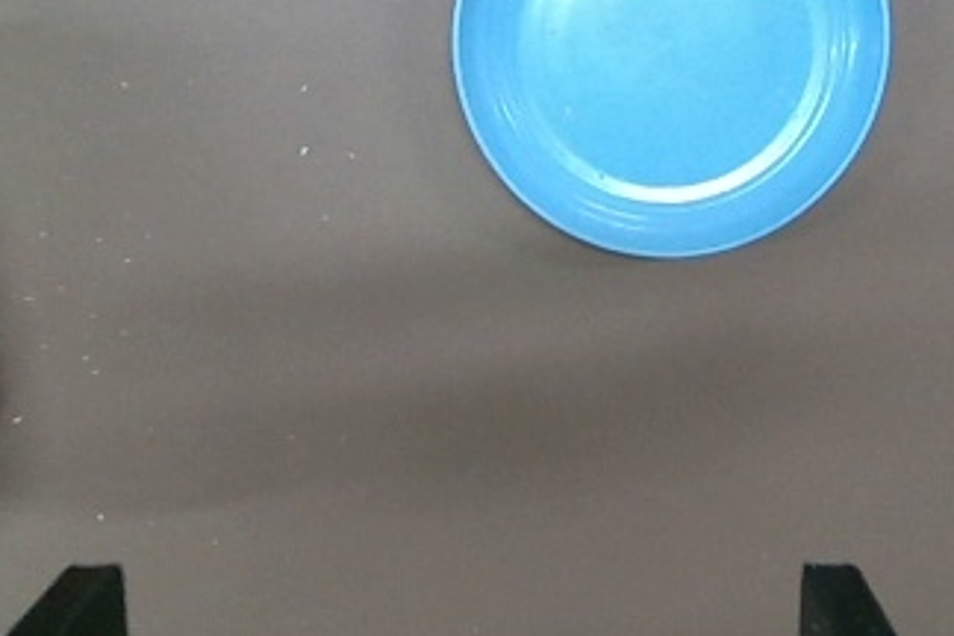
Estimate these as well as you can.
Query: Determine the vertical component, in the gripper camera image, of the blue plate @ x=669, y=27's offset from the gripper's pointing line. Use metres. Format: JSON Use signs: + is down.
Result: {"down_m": -0.089}
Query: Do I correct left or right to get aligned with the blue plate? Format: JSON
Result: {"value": "right"}
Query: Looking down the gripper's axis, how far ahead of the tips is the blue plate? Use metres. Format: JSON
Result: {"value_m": 0.378}
